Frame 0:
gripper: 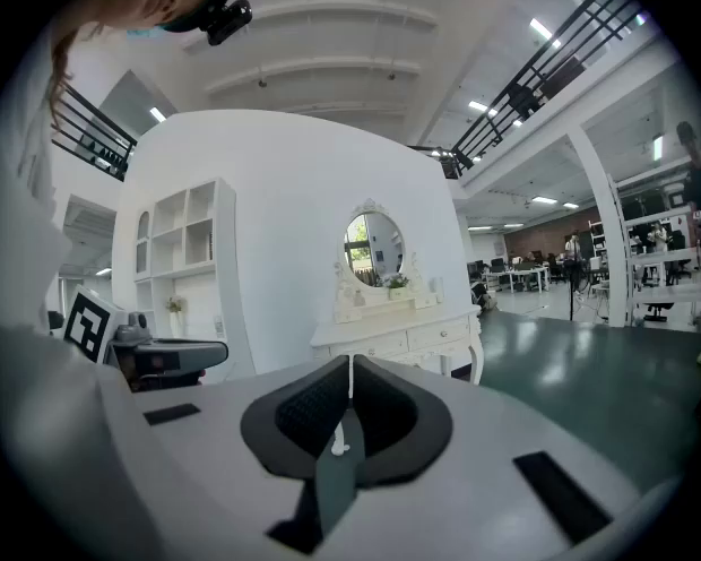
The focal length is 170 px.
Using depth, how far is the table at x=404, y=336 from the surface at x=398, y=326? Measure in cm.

6.1 cm

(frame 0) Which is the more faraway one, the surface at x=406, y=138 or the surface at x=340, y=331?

The surface at x=406, y=138

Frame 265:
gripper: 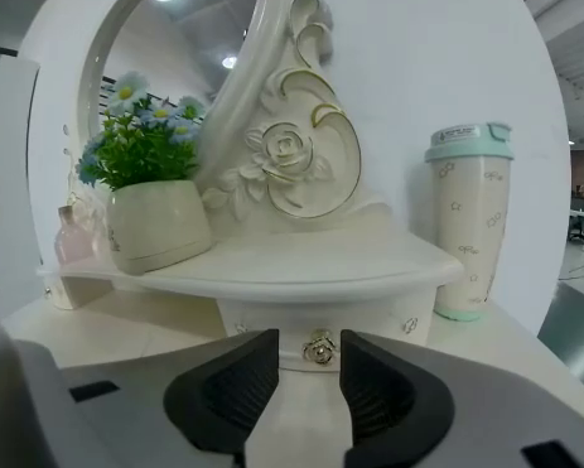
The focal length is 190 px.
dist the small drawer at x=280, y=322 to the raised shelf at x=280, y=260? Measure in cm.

4.6 cm

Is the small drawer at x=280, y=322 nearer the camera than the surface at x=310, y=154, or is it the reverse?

The small drawer at x=280, y=322

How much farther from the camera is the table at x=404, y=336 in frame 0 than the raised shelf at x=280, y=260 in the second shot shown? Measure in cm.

69.0 cm

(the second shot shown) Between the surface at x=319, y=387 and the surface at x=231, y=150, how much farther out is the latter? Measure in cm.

10.8 cm

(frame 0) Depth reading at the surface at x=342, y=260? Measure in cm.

118.5 cm

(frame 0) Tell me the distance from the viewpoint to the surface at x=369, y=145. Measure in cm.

125.6 cm

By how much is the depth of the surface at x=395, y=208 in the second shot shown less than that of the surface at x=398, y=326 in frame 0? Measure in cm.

61.4 cm

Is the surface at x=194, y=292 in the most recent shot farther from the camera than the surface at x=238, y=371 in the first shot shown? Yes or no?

No

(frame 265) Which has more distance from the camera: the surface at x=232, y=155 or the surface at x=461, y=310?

The surface at x=232, y=155

